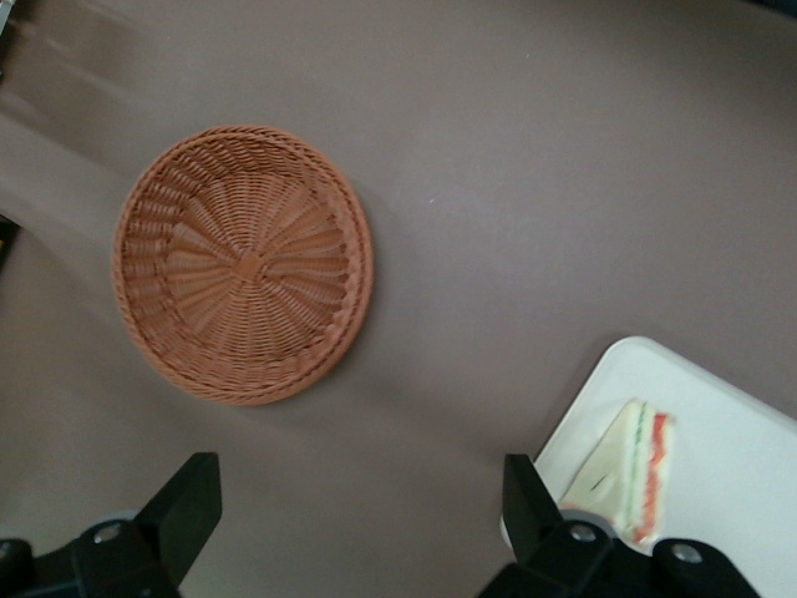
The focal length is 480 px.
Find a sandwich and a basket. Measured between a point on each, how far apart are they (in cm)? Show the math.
Sandwich: pixel (635, 481), depth ≈ 50.6 cm
Basket: pixel (243, 262), depth ≈ 54.7 cm
Difference across the image ≈ 48.6 cm
Depth difference = 54.7 − 50.6 = 4.1 cm
Distance = √(difference across the image² + depth difference²) = √(48.6² + 4.1²) = 48.8 cm
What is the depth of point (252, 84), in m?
0.552
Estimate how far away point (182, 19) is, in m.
0.562
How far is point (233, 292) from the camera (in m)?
0.550
